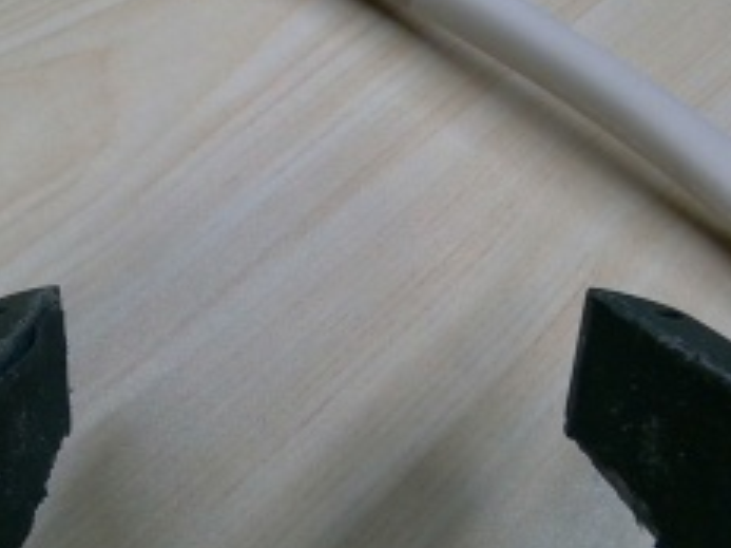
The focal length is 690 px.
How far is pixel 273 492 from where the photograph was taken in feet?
0.369

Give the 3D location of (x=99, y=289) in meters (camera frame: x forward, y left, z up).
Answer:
(0.122, 0.049, -0.003)

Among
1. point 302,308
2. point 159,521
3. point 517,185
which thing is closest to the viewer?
point 159,521

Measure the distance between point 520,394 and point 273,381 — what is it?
1.78 inches

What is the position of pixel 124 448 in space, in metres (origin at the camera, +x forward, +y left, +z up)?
(0.110, 0.040, -0.029)

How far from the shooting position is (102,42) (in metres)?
0.149

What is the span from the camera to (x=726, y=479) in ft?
0.252

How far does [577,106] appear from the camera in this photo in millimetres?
156

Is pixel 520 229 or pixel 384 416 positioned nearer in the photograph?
pixel 384 416

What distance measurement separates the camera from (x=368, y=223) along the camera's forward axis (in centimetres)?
14.1

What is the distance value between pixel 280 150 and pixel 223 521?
7.6 cm

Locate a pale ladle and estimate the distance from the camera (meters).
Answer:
(606, 80), 0.152 meters

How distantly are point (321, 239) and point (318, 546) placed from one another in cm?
5.7

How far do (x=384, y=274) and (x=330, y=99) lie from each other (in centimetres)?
4.4

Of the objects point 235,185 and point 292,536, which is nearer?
point 292,536

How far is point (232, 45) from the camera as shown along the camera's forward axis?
156mm

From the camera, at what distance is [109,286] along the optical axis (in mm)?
122

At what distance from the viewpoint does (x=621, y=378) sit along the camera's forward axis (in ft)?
0.303
